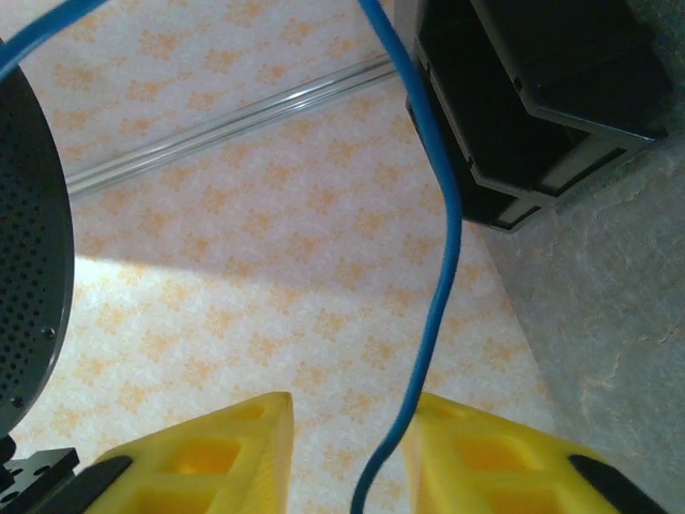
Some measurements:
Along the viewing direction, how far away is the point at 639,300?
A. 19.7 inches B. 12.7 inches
B. 12.7 inches
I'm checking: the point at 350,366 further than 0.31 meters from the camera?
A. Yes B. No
A. Yes
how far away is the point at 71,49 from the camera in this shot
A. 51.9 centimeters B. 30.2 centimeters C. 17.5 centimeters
A. 51.9 centimeters
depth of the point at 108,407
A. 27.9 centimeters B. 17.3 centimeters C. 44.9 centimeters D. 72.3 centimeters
D. 72.3 centimeters
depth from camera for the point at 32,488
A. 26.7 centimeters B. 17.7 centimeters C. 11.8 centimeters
B. 17.7 centimeters
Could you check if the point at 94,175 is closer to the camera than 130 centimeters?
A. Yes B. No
A. Yes
